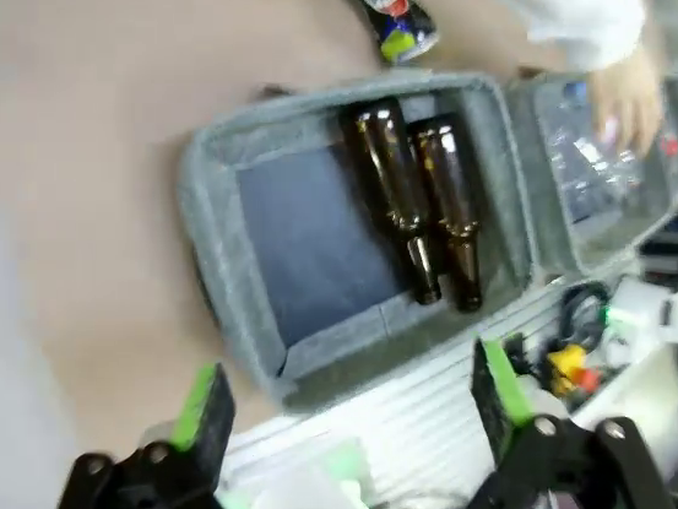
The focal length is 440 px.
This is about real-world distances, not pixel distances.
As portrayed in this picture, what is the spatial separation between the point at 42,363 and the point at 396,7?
0.434m

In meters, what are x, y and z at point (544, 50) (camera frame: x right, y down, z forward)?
(0.289, -0.283, 0.528)

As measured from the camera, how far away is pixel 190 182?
0.271 meters

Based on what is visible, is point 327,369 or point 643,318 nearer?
point 327,369

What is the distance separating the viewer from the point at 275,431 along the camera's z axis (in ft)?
1.717

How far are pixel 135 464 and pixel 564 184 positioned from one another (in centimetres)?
59.8

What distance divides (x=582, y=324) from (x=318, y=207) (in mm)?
690

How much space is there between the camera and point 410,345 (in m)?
0.387

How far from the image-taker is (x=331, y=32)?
0.381m

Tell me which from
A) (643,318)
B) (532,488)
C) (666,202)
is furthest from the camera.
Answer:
(643,318)

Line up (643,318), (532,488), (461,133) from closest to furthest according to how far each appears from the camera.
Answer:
(532,488)
(461,133)
(643,318)

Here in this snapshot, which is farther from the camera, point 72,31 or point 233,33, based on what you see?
point 233,33

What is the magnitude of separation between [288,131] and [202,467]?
305mm

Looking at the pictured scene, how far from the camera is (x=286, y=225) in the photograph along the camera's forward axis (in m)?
0.374

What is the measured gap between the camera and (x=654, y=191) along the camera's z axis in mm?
545

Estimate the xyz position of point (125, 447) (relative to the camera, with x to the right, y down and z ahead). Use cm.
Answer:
(-18.2, 16.6, 32.5)

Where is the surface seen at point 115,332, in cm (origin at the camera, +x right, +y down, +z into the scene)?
(-17.7, 6.3, 31.9)

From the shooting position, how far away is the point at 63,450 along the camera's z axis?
301mm

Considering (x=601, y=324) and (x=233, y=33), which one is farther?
(x=601, y=324)

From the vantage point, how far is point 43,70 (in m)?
0.271

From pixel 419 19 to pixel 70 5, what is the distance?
309 millimetres

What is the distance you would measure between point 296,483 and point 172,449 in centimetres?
50.9

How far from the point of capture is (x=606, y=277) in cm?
85.1
